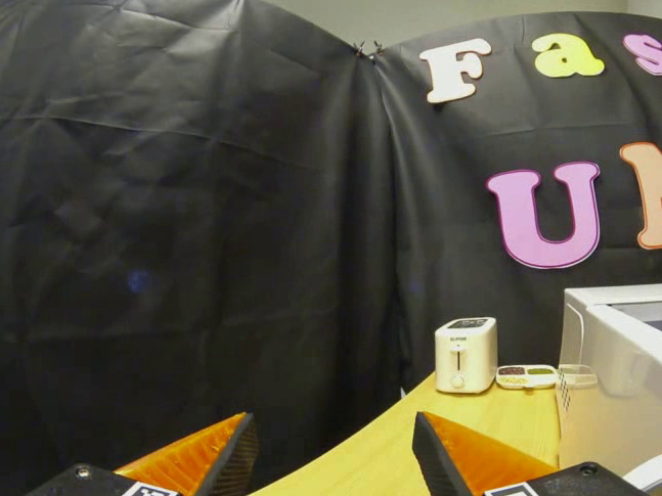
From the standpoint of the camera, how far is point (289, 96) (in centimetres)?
72.3

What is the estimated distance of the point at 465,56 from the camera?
2.944 feet

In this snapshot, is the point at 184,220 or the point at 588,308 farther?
the point at 184,220

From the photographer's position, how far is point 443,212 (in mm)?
909

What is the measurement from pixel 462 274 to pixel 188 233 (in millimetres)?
712

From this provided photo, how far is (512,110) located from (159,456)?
3.475 feet

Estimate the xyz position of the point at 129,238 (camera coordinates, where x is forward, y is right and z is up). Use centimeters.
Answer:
(40.5, -28.8, 2.0)

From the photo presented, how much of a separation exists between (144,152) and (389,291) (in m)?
0.723

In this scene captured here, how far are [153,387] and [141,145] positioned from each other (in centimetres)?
41.7

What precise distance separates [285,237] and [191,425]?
425 mm

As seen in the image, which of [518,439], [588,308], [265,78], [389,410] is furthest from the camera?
[265,78]

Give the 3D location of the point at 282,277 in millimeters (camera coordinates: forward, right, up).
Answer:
(608, -91, -63)

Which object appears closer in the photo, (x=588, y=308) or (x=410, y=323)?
(x=588, y=308)

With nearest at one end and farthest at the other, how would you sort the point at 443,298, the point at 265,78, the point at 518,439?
the point at 518,439 → the point at 265,78 → the point at 443,298

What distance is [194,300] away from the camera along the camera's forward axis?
466 millimetres

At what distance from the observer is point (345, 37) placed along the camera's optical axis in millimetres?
1204

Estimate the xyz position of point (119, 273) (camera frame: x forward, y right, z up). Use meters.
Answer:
(0.384, -0.293, -0.034)

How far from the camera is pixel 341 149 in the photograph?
0.825 metres

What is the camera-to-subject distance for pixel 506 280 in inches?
30.67

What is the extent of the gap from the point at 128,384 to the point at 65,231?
0.825 ft

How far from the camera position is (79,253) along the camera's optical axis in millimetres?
344

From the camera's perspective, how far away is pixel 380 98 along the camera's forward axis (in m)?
1.087

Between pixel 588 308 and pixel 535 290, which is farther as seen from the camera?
pixel 535 290
